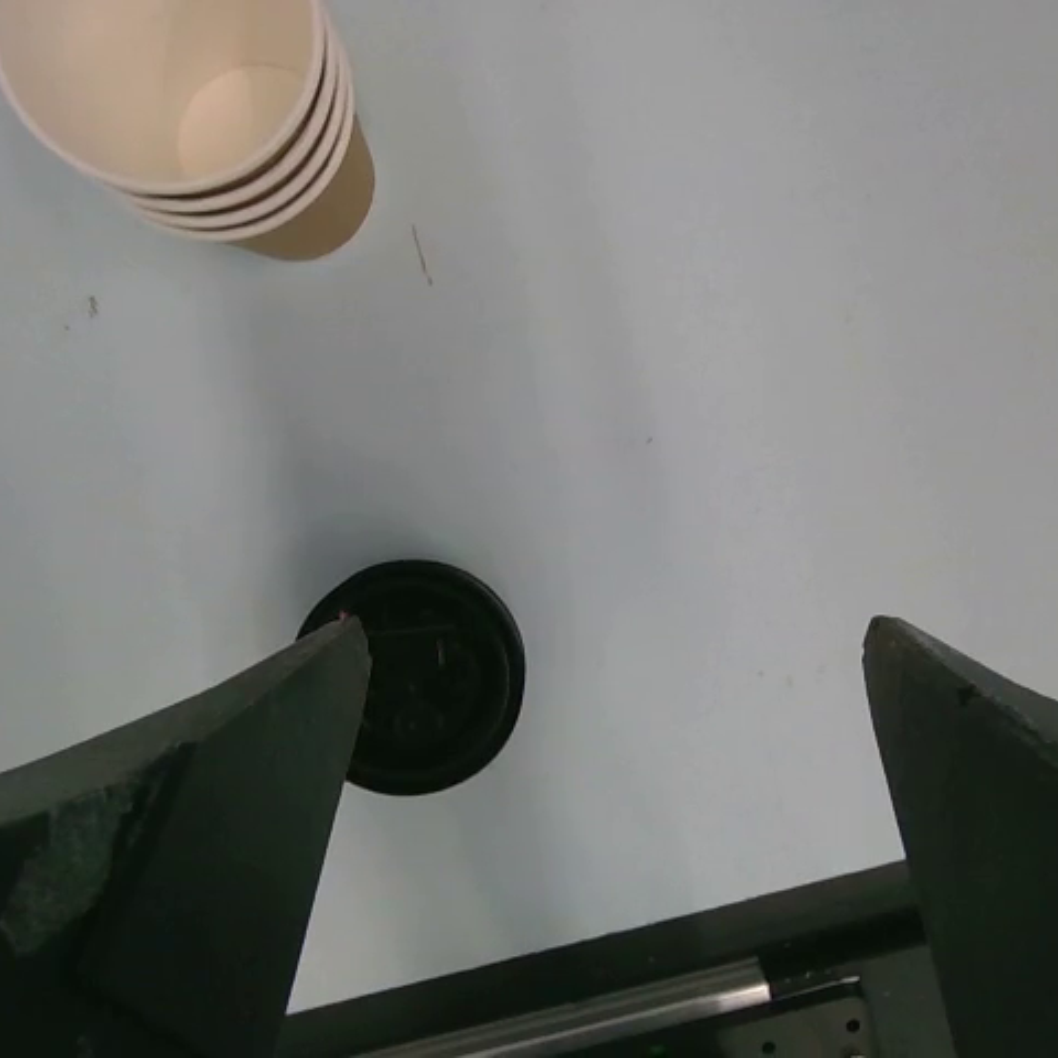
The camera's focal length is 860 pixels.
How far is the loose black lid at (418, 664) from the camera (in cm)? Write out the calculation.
Actual span ≈ 9.1 cm
Edges: (384, 563), (459, 782)
Span in the image = √((459 − 384)² + (782 − 563)²) = 231 px
Distance from the camera = focal length × actual span ÷ span in the image = 860 × 9.1 ÷ 231 = 33.9 cm
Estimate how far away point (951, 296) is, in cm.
37.5
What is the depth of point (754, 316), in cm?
37.1
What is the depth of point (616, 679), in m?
0.382
